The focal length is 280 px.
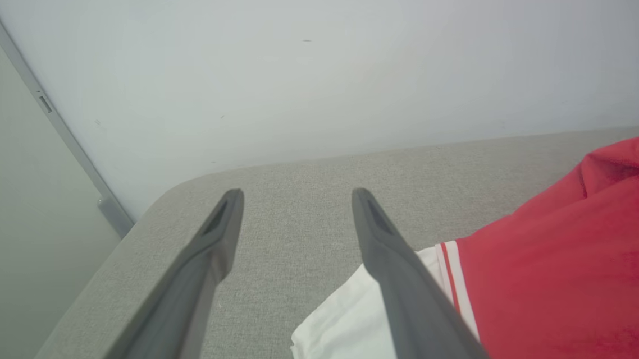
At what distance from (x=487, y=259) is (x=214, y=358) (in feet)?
0.80

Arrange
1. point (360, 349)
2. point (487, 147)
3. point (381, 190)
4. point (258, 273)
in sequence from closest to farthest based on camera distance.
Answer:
1. point (360, 349)
2. point (258, 273)
3. point (381, 190)
4. point (487, 147)

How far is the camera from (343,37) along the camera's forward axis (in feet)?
1.65

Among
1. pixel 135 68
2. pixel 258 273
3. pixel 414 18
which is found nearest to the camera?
pixel 258 273

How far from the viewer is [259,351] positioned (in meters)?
0.21

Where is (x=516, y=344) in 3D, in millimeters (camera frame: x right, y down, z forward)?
(136, 115, 189)

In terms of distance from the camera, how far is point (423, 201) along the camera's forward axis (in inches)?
12.80

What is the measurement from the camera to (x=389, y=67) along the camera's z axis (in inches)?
20.75

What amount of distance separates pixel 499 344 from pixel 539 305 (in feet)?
0.15

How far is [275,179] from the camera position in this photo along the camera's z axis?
1.408 ft

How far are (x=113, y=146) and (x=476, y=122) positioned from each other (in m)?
0.86

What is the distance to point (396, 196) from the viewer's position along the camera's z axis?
338mm

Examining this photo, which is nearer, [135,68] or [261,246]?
[261,246]

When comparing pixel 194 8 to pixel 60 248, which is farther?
pixel 60 248

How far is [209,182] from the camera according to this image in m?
0.47

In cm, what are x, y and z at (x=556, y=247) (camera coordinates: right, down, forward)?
(19.9, 5.7, 23.2)

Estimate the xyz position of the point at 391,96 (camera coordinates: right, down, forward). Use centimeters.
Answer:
(14.3, -16.8, 55.8)

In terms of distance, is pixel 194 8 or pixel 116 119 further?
pixel 116 119

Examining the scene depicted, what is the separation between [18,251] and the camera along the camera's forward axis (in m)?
0.50

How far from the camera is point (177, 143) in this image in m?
0.65

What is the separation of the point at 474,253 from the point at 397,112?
38.9cm

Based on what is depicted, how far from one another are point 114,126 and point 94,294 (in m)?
0.48

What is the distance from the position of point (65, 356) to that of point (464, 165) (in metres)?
0.50
